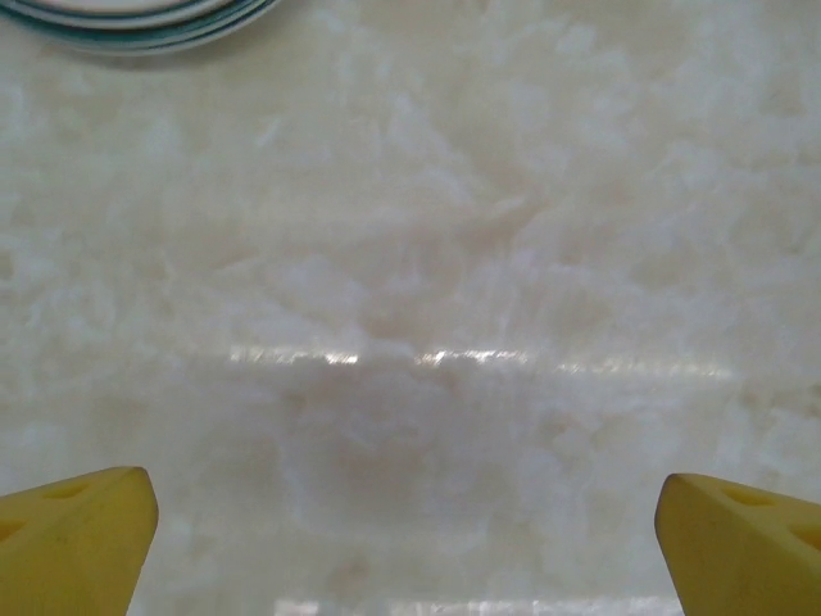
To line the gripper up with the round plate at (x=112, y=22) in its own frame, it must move 9 cm up.
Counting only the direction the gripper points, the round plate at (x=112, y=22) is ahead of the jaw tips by 16 cm.
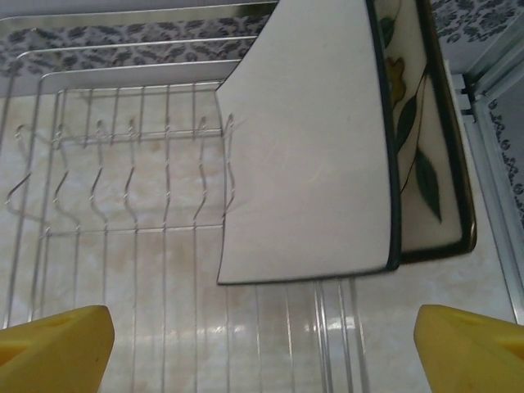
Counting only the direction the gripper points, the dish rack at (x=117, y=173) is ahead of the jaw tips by 28 cm.
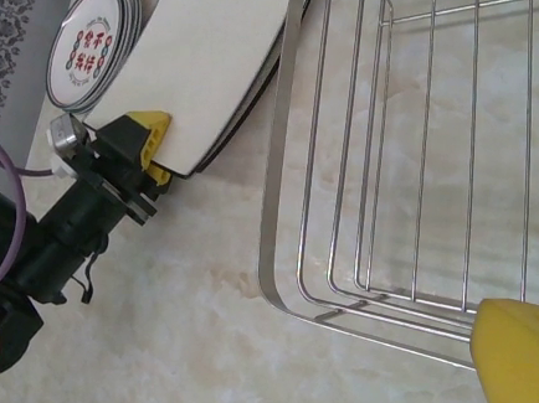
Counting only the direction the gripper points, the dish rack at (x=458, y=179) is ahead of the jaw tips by 21 cm.
